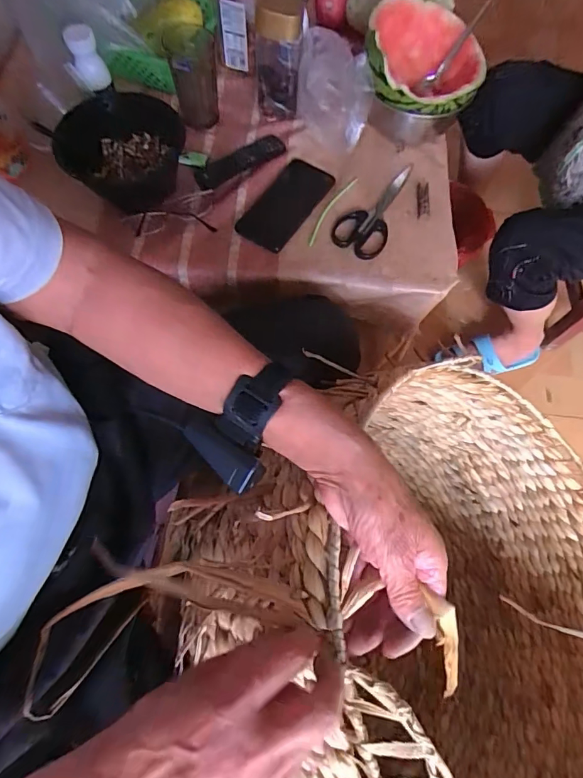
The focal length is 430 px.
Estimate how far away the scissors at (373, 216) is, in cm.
63.1
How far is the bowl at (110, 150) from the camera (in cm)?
60.3
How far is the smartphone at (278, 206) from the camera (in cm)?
62.6
